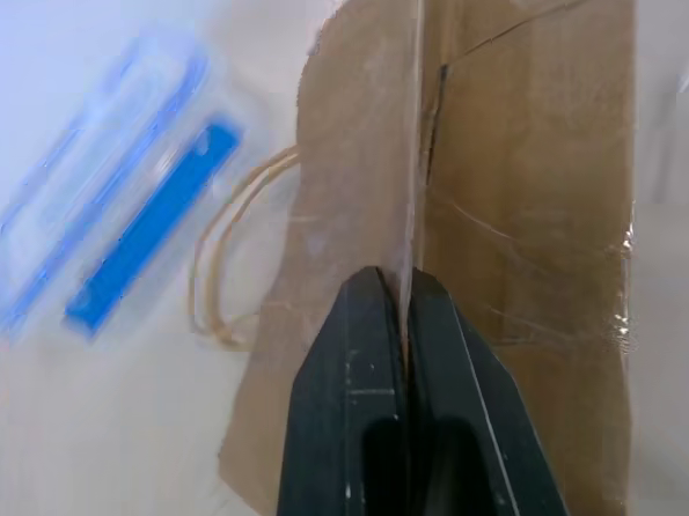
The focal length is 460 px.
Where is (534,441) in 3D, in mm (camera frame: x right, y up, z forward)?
(24, -23, 57)

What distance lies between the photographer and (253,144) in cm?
21.2

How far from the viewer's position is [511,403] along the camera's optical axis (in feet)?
0.198

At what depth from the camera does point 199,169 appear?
0.213 m

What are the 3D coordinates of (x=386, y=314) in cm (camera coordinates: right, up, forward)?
(0.7, -0.9, 7.2)

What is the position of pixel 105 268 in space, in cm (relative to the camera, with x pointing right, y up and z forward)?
(-11.7, -0.5, 22.3)

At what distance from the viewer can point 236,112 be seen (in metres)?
0.209

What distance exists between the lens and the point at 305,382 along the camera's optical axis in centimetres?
6.4

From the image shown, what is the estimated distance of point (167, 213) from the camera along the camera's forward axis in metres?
0.218

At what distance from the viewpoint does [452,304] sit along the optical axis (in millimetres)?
73

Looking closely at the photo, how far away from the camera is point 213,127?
21.0 cm

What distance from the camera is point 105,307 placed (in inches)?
8.95

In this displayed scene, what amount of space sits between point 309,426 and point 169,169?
183mm
